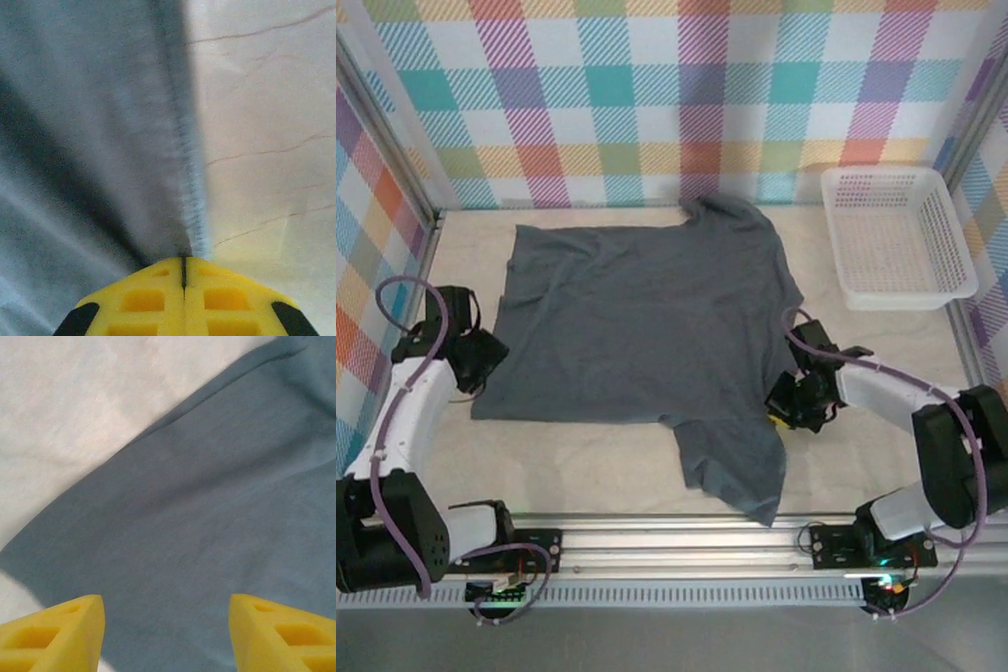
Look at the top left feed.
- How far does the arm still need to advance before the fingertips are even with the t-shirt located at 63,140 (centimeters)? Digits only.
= 1.1
